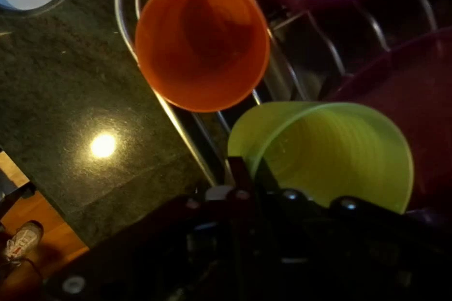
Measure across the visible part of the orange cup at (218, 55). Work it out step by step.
Real size ~ 7.4 cm
Opposite edges: (148, 0), (256, 85)
Size in pixels = sqrt((256 - 148)**2 + (85 - 0)**2) = 137 px
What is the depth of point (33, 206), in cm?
159.8
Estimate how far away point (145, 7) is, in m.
0.191
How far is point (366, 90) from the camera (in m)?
0.263
